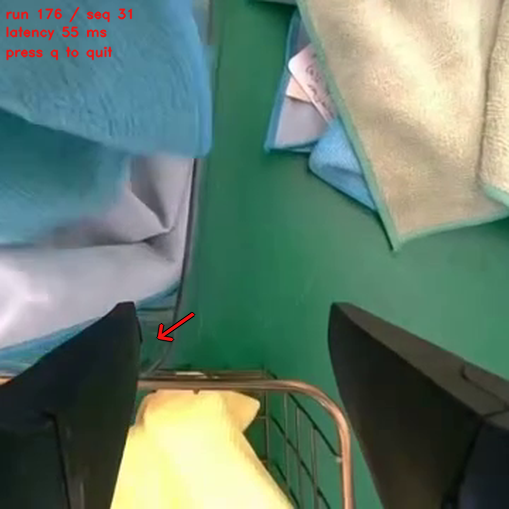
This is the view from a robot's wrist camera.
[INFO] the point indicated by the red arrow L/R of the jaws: left
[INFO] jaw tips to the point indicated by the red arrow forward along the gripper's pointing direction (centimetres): 17.3
